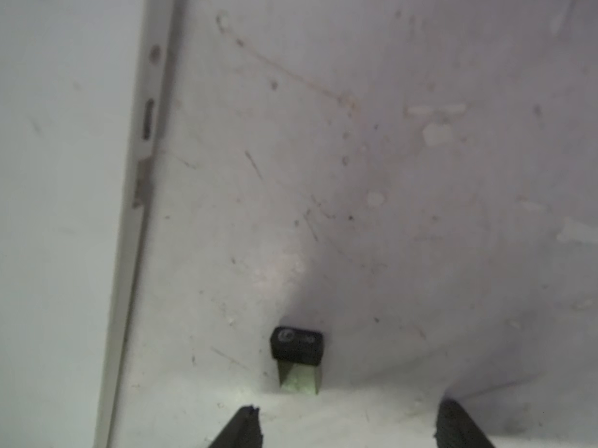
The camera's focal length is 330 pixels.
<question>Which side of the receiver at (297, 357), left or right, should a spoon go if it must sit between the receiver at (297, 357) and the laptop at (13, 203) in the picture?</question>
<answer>Left</answer>
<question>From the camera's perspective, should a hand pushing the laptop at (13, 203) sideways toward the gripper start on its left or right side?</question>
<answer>Left</answer>
